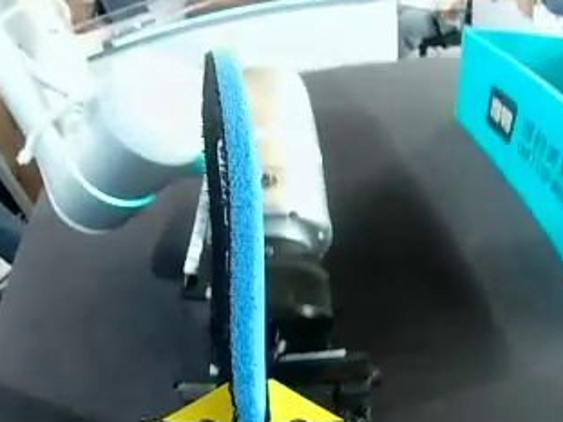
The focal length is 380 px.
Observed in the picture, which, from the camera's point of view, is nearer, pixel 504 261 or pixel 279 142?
pixel 279 142

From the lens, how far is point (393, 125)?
52.1 cm

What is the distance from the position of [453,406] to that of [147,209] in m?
0.40

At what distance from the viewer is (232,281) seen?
0.280 ft

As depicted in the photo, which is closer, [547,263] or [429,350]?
[429,350]

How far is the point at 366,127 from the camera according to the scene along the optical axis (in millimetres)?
523

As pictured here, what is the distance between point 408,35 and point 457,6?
0.34 m

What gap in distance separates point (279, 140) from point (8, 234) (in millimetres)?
988

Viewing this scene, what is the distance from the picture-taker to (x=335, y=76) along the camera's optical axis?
65.5 cm

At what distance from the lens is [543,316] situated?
28.6 centimetres

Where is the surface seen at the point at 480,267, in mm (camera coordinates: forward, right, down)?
(336, 197, 51)

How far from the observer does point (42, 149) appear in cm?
29.2

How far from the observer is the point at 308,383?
0.22 meters

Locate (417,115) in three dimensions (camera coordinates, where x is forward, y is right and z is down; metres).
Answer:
(0.535, 0.204, -0.146)

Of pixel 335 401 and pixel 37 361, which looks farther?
pixel 37 361

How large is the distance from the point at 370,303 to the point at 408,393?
0.297 feet

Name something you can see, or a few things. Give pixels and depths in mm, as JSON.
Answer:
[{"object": "insole", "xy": [232, 214], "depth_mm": 84}]

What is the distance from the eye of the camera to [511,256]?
33.9 cm
